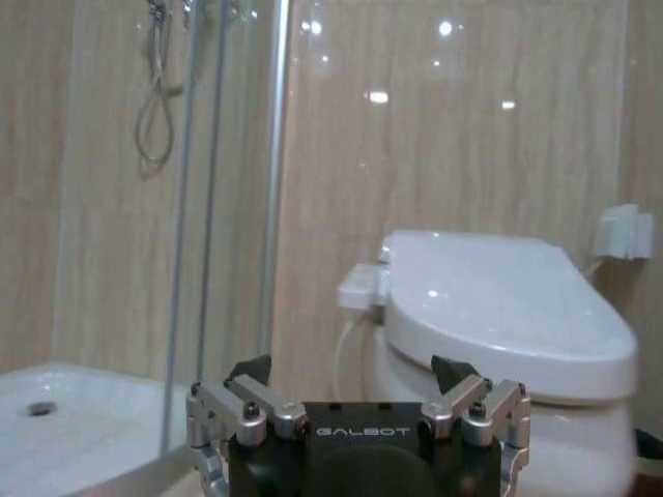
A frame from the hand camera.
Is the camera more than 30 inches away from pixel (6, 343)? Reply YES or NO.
YES
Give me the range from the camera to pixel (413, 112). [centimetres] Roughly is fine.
The camera is 116 centimetres from pixel (413, 112).
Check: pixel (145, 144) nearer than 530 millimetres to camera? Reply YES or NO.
NO
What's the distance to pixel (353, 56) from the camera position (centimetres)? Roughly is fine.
It's roughly 119 centimetres from the lens.
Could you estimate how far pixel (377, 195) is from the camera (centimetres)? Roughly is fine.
About 117 centimetres from the camera.
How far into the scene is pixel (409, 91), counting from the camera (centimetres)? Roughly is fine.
That's 117 centimetres.
